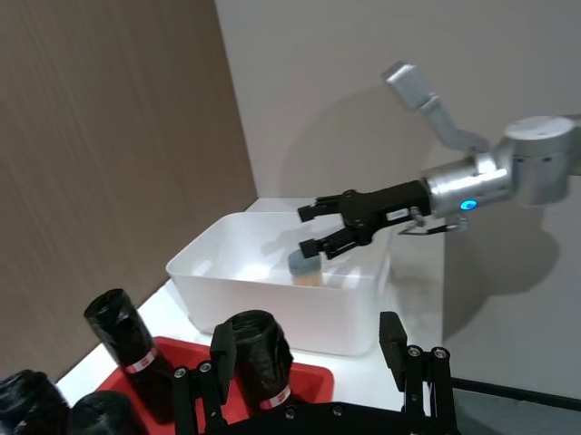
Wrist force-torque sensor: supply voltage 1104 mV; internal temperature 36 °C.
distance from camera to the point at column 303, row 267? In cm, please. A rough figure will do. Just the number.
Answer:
52
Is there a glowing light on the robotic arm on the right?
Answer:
Yes, there is.
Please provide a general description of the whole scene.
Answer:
A white open container stands on a white surface near a wall, with a small object with a grey top and a tan base inside it. A robotic arm with a black gripper reaches over the container from the right. In the foreground, several dark, wrapped cylindrical objects are in or near a red tray, and the black fingers of another gripper appear at the bottom edge.
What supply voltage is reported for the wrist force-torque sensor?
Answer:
1104 mV
